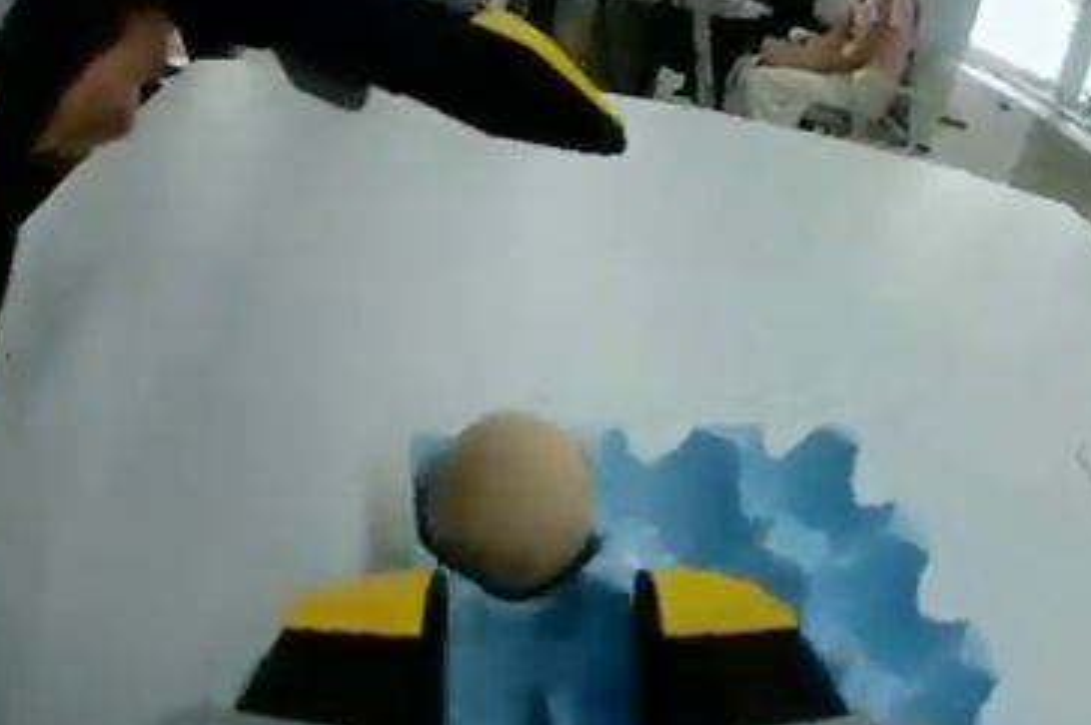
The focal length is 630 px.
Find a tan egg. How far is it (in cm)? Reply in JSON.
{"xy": [511, 495], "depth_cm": 13.1}
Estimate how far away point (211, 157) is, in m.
0.335
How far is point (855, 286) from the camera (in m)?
0.347
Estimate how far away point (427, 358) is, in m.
0.232
